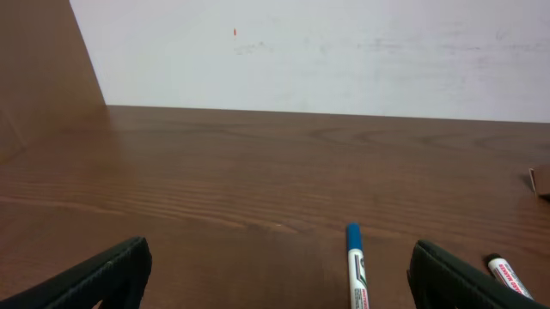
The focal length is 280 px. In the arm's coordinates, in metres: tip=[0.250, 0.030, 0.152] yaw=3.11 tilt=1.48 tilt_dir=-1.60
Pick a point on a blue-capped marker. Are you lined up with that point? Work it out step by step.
Blue-capped marker: at (356, 263)
Going straight down, the gripper lands: below the image
Offset right in the image ≈ 0.073 m
Offset up in the image ≈ 0.109 m
Image right, in the arm's axes = (cos(yaw), sin(yaw)) = (cos(3.11), sin(3.11)) = (-1.000, 0.032)
Image up, in the arm's axes = (-sin(yaw), cos(yaw)) = (-0.032, -1.000)
Move = offset right × image right + offset up × image up = 0.073 × (-1.000, 0.032) + 0.109 × (-0.032, -1.000) = (-0.076, -0.107) m
New position = tip + move = (0.250, 0.030) + (-0.076, -0.107) = (0.174, -0.077) m
Distance to move = √((-0.076)² + (-0.107)²) = 0.131 m
Lined up (within 0.02 m)? 0.131 ≥ 0.02, so no
